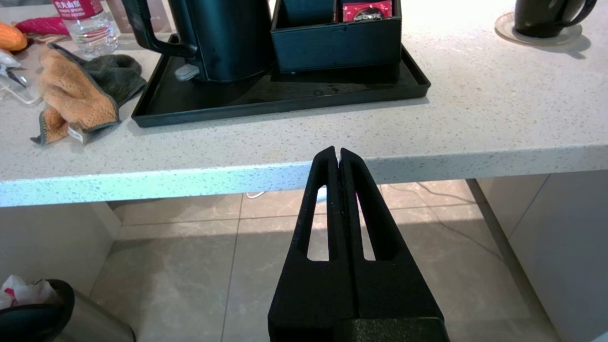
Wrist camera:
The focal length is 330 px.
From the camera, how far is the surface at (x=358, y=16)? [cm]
46.3
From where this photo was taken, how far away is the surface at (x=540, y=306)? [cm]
110.5
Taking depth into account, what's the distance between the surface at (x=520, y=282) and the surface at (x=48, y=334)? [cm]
152.4
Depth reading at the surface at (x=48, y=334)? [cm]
91.4
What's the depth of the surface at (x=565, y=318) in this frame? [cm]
94.9
